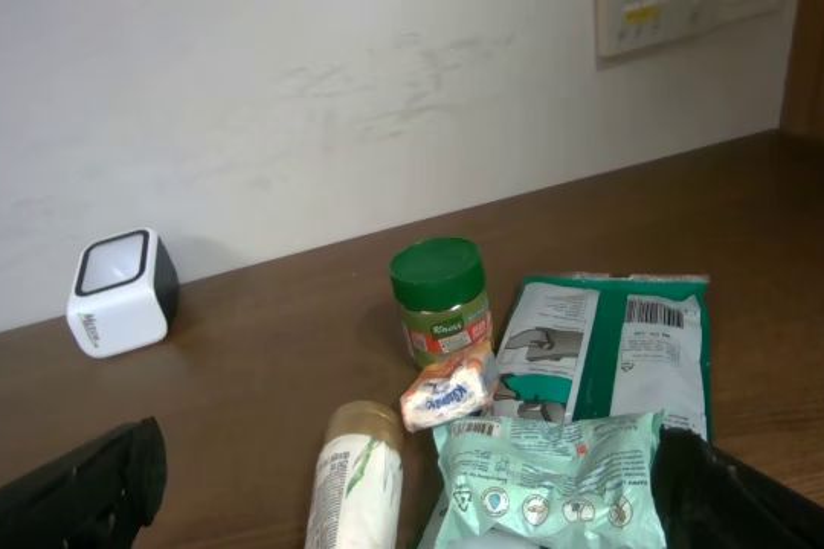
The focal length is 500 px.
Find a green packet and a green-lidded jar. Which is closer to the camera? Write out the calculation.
Green packet: pixel (548, 481), depth ≈ 23.0 cm
Green-lidded jar: pixel (437, 269), depth ≈ 34.0 cm
Depths: 23.0 < 34.0
Answer: green packet
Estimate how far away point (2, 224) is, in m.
0.573
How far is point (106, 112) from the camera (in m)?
0.530
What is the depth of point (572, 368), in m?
0.324
